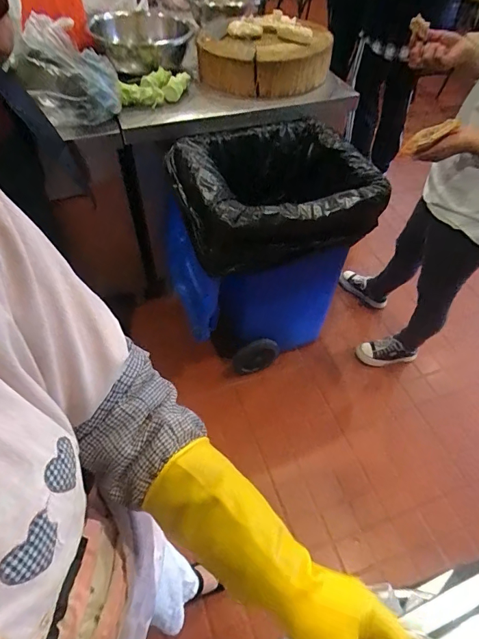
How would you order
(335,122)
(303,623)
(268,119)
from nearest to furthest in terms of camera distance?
(303,623), (268,119), (335,122)

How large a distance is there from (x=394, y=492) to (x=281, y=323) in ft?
2.155

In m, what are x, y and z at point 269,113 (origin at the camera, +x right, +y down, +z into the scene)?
(0.093, -0.632, 1.265)

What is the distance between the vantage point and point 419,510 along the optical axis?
4.086 ft

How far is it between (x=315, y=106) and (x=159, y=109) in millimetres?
538

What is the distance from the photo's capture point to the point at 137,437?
0.341 m

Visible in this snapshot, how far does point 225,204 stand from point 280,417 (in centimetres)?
76.7

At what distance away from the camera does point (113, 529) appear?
391 mm

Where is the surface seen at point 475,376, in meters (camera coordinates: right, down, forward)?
(0.915, 0.222, 1.602)

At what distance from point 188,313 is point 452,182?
928mm

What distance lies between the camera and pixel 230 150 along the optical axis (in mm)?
1336

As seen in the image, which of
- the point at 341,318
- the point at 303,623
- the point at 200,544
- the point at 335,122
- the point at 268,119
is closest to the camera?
the point at 303,623

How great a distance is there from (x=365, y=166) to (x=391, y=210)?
1.099m

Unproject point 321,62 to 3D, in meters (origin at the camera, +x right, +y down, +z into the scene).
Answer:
(0.266, -0.829, 1.331)

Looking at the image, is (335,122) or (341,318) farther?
(341,318)

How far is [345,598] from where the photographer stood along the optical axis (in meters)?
0.303

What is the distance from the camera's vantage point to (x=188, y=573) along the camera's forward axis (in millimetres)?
1030

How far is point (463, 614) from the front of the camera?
0.465m

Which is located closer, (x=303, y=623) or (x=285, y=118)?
(x=303, y=623)

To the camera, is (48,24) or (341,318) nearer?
(48,24)

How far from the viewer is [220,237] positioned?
1029mm

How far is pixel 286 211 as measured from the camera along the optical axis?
104.2 centimetres

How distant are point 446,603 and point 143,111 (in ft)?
4.457
